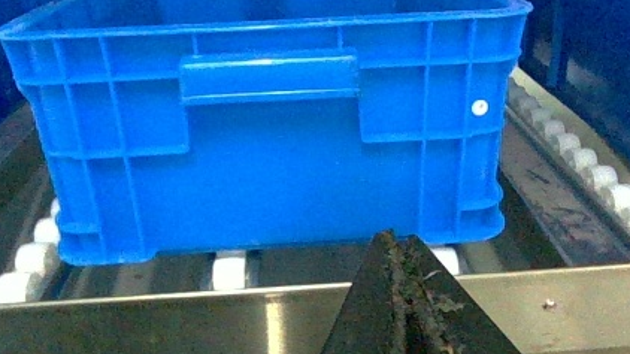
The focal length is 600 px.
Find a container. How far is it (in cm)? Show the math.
Pixel: (299, 93)
Edge pixels: (33, 111), (506, 82)
Size in pixels = √((506 - 33)² + (111 - 82)²) = 474 px
Real size ≈ 29.0 cm
Distance = focal length · real size / size in pixels = 600 · 29.0 / 474 = 36.7 cm
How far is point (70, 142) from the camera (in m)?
0.369
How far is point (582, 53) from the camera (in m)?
0.621
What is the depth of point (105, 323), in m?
0.348
